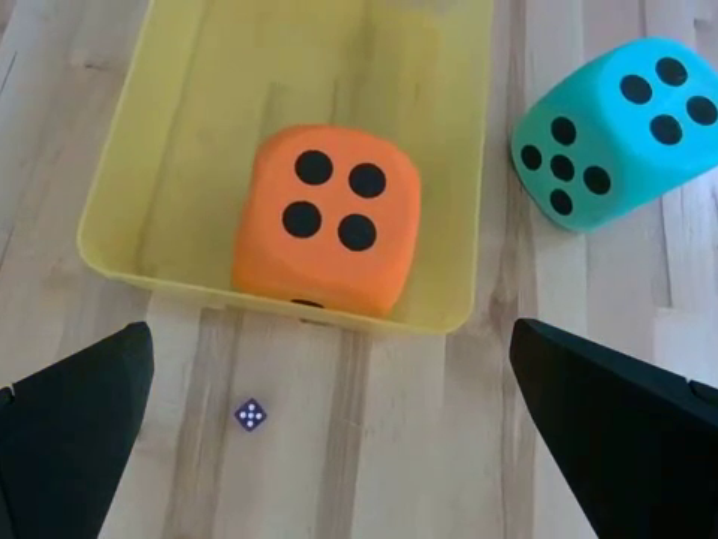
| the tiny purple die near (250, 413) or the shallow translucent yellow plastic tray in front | the tiny purple die |
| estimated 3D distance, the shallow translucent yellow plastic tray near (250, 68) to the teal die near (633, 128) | 22.7 centimetres |
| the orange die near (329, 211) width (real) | 7.7 centimetres |
